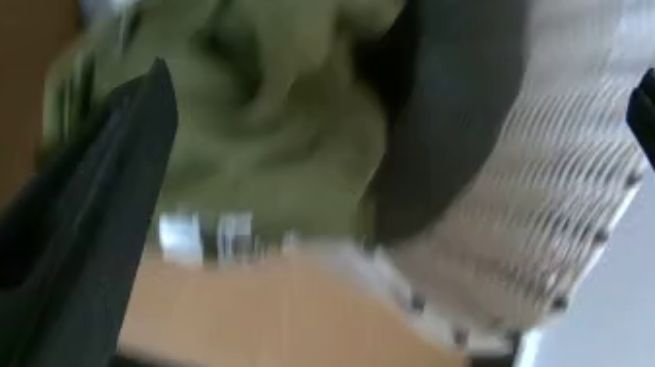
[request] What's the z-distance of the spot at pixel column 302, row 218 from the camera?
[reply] 26.8 centimetres
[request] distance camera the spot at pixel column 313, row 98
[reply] 25.6 centimetres
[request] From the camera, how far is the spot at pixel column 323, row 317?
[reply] 75.5 centimetres
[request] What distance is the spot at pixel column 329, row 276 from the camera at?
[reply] 77.7 centimetres
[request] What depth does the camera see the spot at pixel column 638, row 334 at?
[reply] 69.4 centimetres
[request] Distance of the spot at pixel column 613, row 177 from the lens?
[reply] 38.2 centimetres
